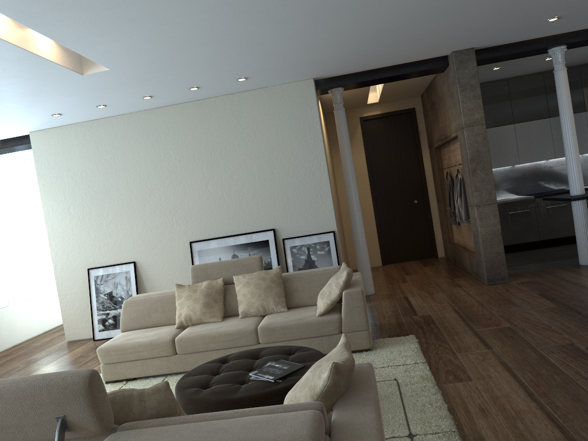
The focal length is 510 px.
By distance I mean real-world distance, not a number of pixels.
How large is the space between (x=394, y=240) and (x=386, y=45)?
4663 mm

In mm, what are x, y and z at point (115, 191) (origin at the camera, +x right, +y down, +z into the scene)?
(-2453, -399, 7006)

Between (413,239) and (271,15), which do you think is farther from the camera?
(413,239)

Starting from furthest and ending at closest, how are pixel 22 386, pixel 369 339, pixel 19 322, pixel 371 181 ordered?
pixel 371 181 → pixel 19 322 → pixel 369 339 → pixel 22 386

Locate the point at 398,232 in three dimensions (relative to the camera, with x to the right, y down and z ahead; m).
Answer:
(1.96, 0.23, 9.58)

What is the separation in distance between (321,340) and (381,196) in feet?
17.8

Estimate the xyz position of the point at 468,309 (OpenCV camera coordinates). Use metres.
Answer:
(1.89, 0.96, 5.49)

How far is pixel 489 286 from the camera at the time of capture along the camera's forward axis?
641 centimetres

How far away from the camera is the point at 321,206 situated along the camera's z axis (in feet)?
22.0

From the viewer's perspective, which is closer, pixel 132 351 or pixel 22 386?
pixel 22 386

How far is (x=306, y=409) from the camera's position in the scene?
186cm

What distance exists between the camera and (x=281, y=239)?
6782 millimetres

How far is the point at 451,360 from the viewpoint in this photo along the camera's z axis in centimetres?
402

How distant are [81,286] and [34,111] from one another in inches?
97.2

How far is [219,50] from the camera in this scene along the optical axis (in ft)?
16.1

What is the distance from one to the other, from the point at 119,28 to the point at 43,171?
385 cm

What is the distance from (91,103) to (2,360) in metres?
3.59

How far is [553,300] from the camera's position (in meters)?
5.29

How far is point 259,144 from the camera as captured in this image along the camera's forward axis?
675cm

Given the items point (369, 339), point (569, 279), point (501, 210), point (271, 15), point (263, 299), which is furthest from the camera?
point (501, 210)

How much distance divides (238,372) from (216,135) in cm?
406

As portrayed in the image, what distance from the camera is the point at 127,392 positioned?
2020 mm

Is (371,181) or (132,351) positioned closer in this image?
(132,351)
